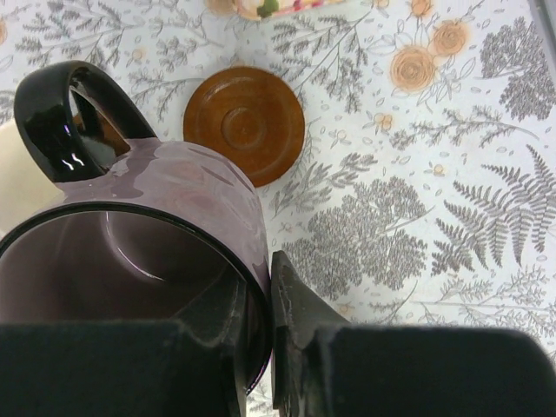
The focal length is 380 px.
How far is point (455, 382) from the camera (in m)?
0.031
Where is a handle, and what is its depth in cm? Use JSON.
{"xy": [65, 161], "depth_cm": 10.1}
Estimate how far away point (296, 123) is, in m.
0.334
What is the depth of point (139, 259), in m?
0.158
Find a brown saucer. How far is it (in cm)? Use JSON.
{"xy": [244, 119], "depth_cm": 33.9}
